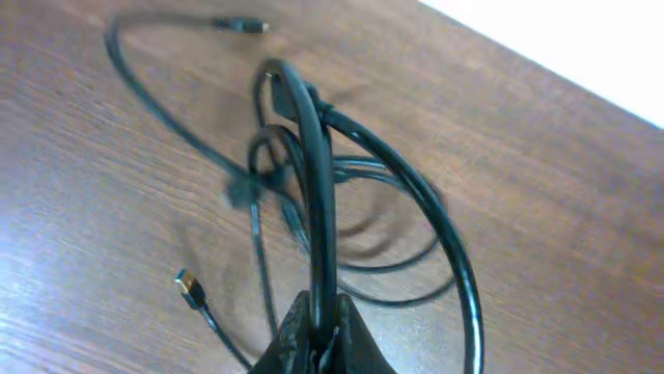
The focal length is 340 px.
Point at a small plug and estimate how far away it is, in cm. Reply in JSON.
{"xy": [185, 279], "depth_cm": 27.3}
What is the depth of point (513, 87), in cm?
30.5
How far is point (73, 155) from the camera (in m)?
0.27
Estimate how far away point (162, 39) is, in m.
0.28
